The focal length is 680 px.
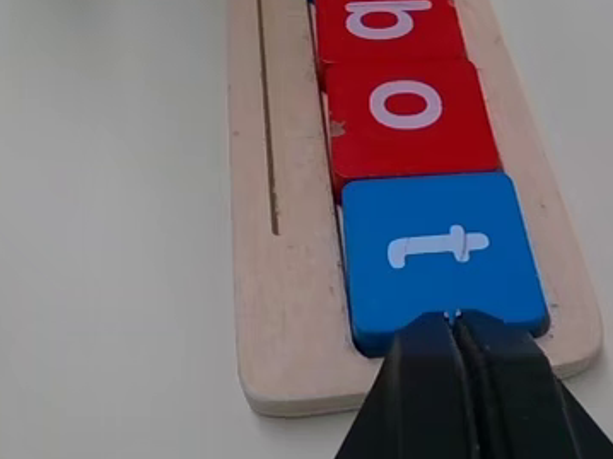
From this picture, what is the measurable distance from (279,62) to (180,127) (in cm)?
2.5

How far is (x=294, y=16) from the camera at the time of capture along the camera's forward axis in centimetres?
15.5

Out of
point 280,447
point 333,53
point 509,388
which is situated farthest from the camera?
point 333,53

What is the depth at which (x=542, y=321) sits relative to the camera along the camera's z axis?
103 millimetres

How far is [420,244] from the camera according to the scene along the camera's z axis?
0.111 m

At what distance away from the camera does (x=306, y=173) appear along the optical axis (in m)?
0.128

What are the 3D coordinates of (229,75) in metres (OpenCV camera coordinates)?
(-0.015, -0.032, 0.145)

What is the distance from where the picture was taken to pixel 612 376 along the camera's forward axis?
10.4 centimetres

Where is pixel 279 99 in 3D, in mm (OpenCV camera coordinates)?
(-5, -26, 139)

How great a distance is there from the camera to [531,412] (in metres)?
0.066

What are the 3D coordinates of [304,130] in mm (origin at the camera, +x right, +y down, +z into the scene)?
(0, -19, 134)

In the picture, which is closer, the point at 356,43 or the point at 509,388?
the point at 509,388

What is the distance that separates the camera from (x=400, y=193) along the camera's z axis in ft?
0.384

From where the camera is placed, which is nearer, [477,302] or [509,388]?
[509,388]

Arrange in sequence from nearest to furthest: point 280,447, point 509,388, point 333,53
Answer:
point 509,388 → point 280,447 → point 333,53

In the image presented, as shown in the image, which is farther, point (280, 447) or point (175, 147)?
point (175, 147)

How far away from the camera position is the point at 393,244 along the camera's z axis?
0.111 meters

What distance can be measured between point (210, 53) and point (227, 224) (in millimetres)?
49

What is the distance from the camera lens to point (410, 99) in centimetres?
13.1

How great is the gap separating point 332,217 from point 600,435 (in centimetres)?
6.4

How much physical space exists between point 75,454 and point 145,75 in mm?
83

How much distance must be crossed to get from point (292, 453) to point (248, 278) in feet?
0.097

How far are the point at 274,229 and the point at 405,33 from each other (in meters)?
0.054
